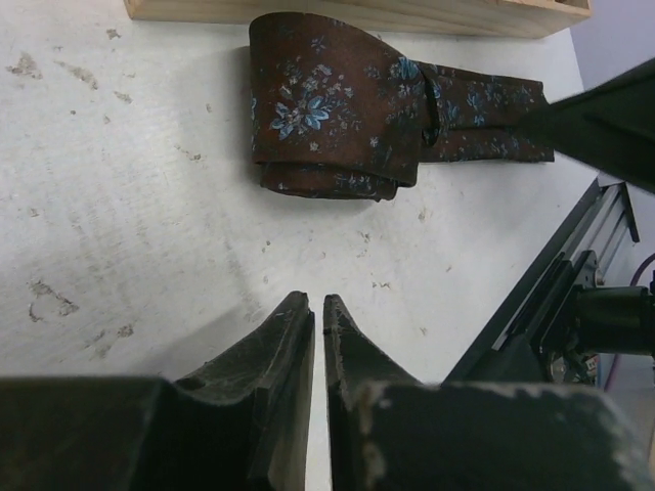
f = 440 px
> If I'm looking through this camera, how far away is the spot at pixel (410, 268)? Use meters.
From the lens, the spot at pixel (410, 268) is about 0.262 m away.
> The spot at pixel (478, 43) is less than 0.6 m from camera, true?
Yes.
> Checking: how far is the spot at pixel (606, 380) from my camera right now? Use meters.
The estimated depth of the spot at pixel (606, 380) from the camera is 0.487 m.
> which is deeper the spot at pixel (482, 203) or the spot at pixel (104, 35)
Between the spot at pixel (482, 203) and the spot at pixel (104, 35), the object deeper in the scene is the spot at pixel (482, 203).
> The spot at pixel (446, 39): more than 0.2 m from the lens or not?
Yes.
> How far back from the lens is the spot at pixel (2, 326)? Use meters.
By my estimate, the spot at pixel (2, 326) is 0.125 m from the camera.
